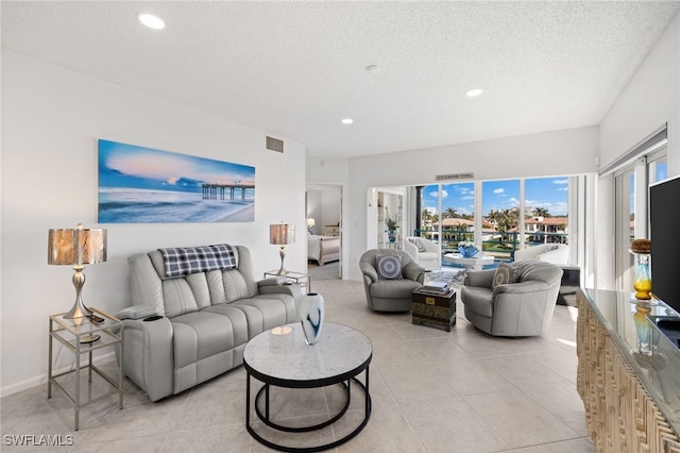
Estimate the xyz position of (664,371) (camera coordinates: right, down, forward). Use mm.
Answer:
(1101, 492, 1040)

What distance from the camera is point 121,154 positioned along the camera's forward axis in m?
3.00

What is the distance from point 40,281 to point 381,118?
3.83 metres

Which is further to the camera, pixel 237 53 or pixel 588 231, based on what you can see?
pixel 588 231

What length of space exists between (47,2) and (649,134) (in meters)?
4.32

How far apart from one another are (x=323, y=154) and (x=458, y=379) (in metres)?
4.73

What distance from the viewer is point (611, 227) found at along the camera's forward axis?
4.06 m

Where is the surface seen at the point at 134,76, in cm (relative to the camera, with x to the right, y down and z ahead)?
(-190, -139, 283)

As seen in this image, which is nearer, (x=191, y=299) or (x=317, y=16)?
(x=317, y=16)

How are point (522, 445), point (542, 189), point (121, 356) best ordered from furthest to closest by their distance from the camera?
point (542, 189), point (121, 356), point (522, 445)

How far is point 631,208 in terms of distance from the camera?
3438 millimetres

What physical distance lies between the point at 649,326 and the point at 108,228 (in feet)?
13.2

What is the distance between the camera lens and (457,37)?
2189 mm

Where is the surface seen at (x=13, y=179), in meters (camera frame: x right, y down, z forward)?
(-2.54, -0.37, 2.39)

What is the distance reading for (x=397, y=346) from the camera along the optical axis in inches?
128

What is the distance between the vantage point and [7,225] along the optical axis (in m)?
2.36

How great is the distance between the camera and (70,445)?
1821 millimetres

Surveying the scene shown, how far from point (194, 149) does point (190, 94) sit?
0.67 metres

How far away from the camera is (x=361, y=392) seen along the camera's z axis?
2381 mm

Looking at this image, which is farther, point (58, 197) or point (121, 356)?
point (58, 197)

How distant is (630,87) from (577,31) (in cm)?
131

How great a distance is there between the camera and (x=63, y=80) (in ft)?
8.71

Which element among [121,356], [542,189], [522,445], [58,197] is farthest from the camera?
[542,189]
